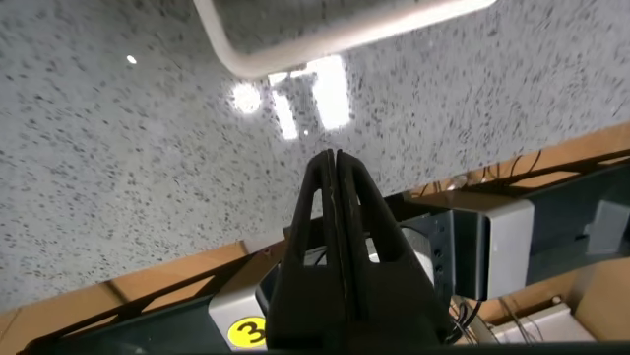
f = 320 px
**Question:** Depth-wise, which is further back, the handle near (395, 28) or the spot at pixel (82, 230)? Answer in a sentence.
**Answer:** Looking at the handle near (395, 28) and the spot at pixel (82, 230), the one further back is the spot at pixel (82, 230).

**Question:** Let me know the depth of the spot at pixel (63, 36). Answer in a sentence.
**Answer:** The z-distance from the camera to the spot at pixel (63, 36) is 15.9 cm.

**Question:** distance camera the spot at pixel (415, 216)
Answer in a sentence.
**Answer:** Relative to the camera, the spot at pixel (415, 216) sits at a depth of 35.4 cm.

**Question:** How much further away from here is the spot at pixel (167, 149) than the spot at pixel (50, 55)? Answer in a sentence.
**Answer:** Along the optical axis, the spot at pixel (167, 149) is offset behind the spot at pixel (50, 55) by 4.0 cm.

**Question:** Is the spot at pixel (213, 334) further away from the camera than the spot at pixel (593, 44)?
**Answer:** Yes.

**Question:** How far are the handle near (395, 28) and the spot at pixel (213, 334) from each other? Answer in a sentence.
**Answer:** The distance of the handle near (395, 28) from the spot at pixel (213, 334) is about 34.1 cm.

